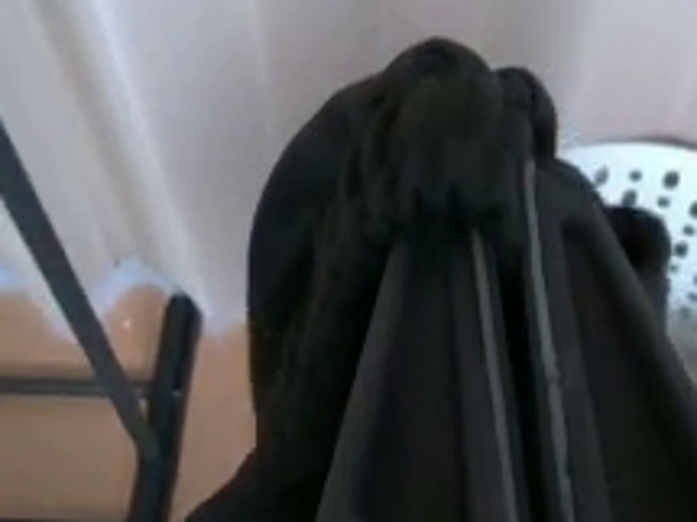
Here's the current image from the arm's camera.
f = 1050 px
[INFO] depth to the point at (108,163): 111.2 centimeters
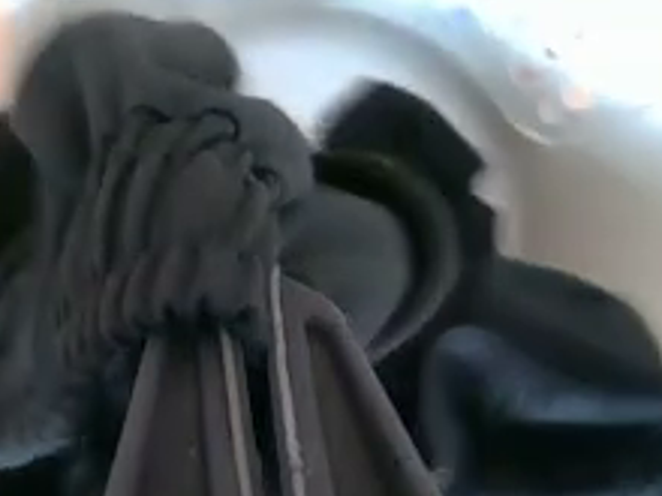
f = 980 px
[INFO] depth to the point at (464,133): 77.4 centimeters
